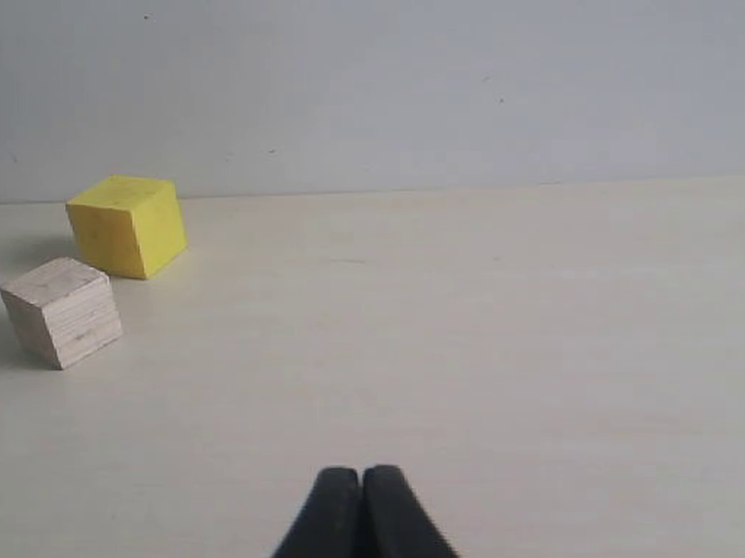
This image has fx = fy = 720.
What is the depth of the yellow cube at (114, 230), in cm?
55.7
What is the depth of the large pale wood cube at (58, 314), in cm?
49.4
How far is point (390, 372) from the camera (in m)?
0.45
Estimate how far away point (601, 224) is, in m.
0.60
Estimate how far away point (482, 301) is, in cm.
51.3
